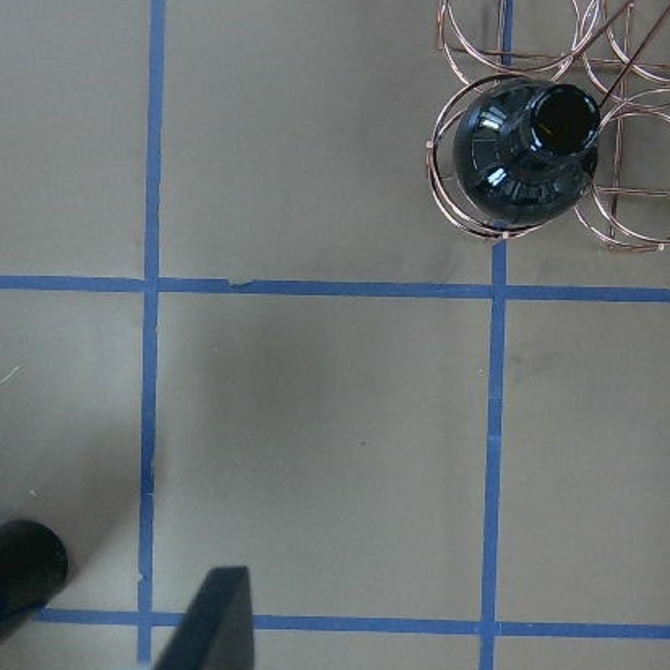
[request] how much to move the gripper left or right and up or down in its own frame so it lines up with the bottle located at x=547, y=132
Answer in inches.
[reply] Right: 1.3 inches; up: 4.3 inches
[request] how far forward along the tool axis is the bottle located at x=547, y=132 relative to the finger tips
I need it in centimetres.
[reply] Approximately 12.2 centimetres
